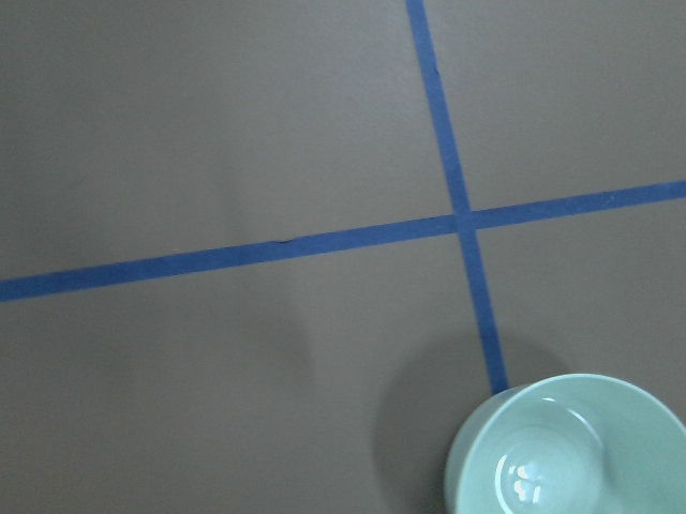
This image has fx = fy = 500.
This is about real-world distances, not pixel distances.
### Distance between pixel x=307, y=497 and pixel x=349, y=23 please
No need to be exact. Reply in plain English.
Going straight from pixel x=307, y=497 to pixel x=349, y=23 covers 244 mm.

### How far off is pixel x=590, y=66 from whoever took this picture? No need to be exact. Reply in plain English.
Pixel x=590, y=66 lies at roughly 281 mm from the camera.

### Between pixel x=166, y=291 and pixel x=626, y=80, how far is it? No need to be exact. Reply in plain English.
The segment joining pixel x=626, y=80 and pixel x=166, y=291 has a length of 277 mm.

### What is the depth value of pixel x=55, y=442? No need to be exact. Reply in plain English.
Pixel x=55, y=442 is at a depth of 229 mm.

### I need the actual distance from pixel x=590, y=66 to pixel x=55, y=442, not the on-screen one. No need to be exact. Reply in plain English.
From pixel x=590, y=66 to pixel x=55, y=442 it is 339 mm.

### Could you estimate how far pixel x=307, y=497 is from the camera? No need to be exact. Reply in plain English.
Judging by eye, pixel x=307, y=497 is 241 mm from the camera.

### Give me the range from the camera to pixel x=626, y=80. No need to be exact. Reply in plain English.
In camera coordinates, pixel x=626, y=80 has a depth of 283 mm.

